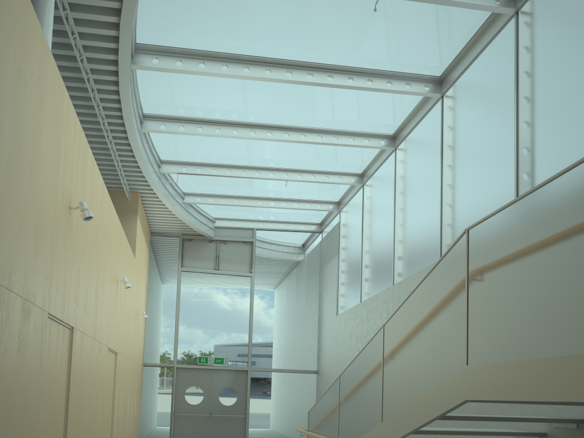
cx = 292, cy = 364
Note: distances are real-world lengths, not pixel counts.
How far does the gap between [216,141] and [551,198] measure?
755 cm

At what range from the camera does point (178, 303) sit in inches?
510

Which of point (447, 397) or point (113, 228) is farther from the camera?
point (113, 228)

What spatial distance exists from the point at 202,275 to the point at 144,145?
499 centimetres

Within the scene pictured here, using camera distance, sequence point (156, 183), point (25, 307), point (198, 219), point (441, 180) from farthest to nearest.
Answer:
1. point (198, 219)
2. point (156, 183)
3. point (441, 180)
4. point (25, 307)

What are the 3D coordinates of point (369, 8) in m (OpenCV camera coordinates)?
(0.93, -4.25, 5.80)

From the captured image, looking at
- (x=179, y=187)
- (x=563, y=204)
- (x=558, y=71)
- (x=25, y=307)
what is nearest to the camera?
(x=563, y=204)

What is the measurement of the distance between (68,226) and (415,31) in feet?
16.4

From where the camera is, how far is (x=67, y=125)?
14.7 ft

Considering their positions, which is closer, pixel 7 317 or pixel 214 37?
pixel 7 317

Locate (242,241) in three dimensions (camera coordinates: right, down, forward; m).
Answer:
(-1.37, -3.41, 13.49)

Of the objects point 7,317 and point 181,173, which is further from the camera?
point 181,173

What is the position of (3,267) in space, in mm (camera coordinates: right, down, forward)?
(-1878, -631, 3157)

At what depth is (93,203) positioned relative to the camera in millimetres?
5735

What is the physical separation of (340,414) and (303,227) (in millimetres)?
9262

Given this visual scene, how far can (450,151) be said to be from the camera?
6.98 meters

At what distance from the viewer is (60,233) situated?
444 cm

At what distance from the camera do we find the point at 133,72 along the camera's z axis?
6.70 metres

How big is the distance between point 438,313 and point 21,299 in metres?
3.17

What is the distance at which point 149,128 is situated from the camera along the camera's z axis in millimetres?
8047

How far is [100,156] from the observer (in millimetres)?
8398

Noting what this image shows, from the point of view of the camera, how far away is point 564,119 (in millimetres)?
4801

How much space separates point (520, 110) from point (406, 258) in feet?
10.1
